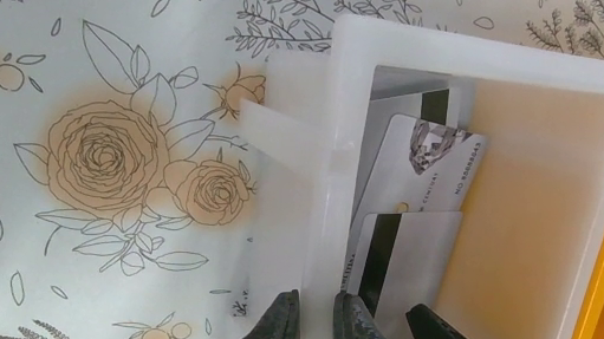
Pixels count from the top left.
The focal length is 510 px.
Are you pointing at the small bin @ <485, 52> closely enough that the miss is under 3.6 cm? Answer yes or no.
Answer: No.
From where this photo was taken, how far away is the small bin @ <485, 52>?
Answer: Estimated at 13.1 cm.
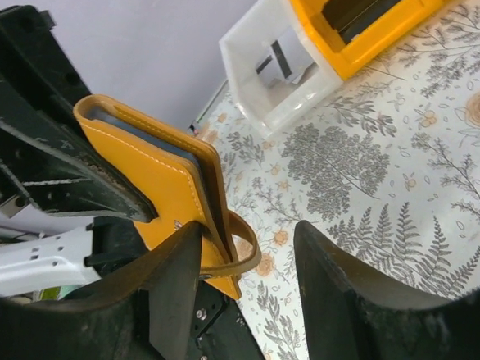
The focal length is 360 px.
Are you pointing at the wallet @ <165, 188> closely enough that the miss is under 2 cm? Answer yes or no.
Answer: No.
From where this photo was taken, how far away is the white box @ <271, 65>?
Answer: Estimated at 52.7 cm.
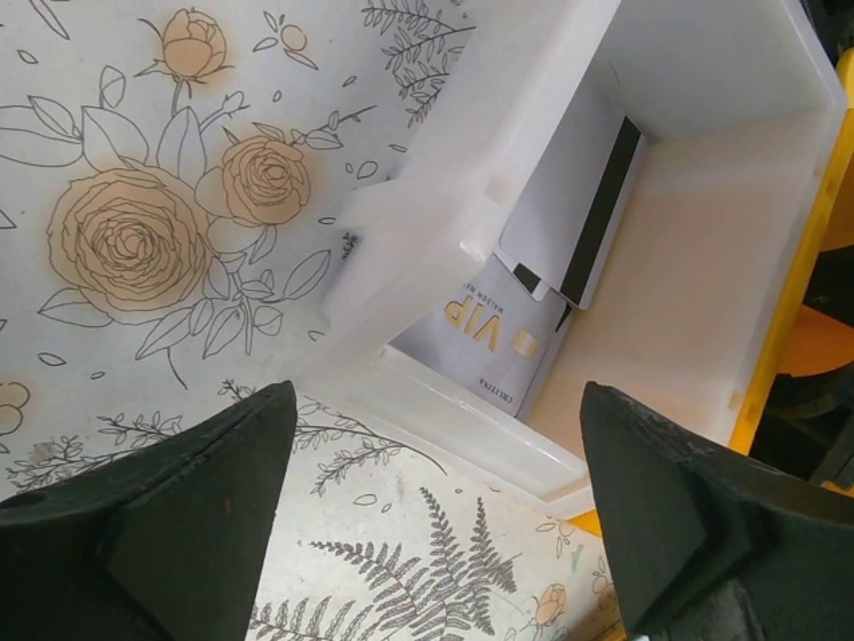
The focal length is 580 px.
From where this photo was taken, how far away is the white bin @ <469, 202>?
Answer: Estimated at 12.2 cm.
